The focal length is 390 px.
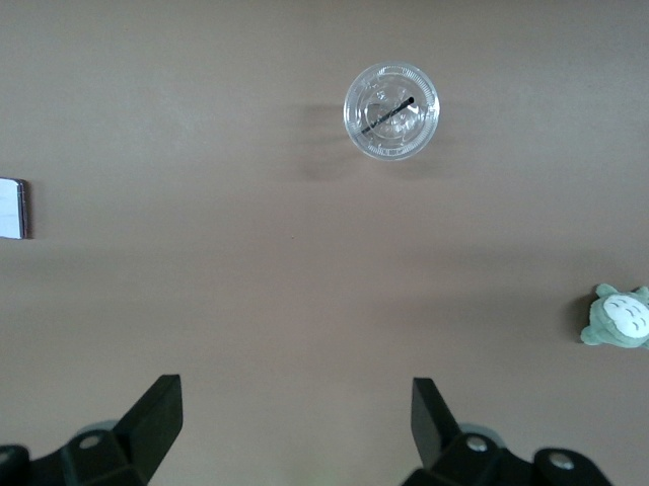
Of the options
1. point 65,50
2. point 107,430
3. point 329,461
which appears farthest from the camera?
point 329,461

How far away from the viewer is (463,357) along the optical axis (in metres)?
0.603

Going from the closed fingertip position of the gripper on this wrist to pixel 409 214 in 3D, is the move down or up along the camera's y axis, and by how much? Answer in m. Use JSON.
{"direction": "up", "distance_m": 0.103}

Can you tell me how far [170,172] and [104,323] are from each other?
10.19 inches

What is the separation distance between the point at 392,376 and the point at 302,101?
0.430m

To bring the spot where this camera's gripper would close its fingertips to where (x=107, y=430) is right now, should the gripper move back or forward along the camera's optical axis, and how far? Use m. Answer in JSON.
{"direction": "back", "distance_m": 0.051}

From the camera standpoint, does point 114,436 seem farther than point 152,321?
No

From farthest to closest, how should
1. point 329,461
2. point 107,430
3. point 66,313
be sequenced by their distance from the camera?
point 329,461 > point 66,313 > point 107,430

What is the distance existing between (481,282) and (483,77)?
0.288 meters

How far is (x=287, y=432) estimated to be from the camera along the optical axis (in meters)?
0.633

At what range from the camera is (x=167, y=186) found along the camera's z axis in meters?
0.559

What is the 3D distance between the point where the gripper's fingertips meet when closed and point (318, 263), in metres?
0.415

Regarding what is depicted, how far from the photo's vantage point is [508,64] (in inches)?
20.48

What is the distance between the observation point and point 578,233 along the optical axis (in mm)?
563

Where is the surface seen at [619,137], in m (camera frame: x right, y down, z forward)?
(0.403, -0.148, 0.536)

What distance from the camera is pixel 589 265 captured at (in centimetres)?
57.2

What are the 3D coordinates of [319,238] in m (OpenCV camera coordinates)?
(-0.010, -0.009, 0.570)

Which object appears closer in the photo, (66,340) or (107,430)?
(107,430)

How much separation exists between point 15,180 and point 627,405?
3.206 ft

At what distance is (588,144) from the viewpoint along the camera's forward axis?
538 mm

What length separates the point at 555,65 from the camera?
0.519 m

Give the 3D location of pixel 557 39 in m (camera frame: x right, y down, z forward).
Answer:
(0.304, -0.271, 0.514)

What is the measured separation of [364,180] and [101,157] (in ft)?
1.227

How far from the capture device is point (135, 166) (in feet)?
1.819

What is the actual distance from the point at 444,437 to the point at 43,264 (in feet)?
2.164

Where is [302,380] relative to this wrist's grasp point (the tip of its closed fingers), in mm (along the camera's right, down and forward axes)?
(-27, 153, 450)
